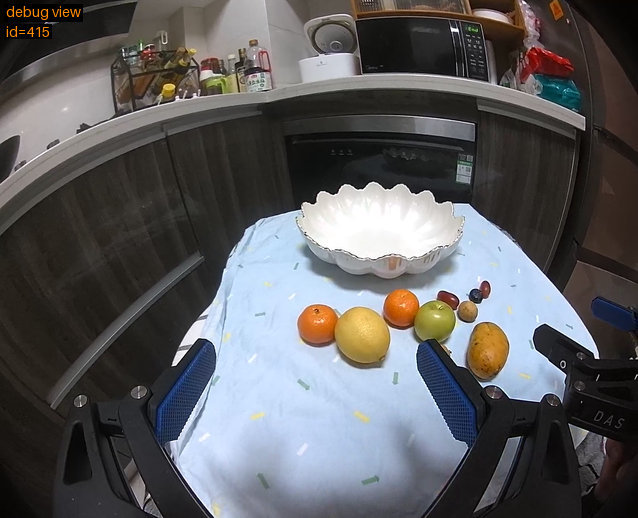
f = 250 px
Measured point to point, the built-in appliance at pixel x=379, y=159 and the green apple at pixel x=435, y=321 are 0.555 meters apart.
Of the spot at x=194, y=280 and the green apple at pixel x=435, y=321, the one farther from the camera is the spot at x=194, y=280.
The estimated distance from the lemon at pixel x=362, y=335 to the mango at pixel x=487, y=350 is 0.134 meters.
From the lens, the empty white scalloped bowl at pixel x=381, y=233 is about 0.455 meters away.
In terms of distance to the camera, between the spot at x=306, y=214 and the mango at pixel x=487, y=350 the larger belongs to the spot at x=306, y=214.
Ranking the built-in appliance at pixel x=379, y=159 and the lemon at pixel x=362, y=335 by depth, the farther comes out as the built-in appliance.
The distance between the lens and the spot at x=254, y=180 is 0.720 meters.
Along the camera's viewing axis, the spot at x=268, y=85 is 0.678 meters out.
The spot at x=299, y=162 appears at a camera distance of 0.761 meters.
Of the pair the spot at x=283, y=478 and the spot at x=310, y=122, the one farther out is the spot at x=310, y=122.
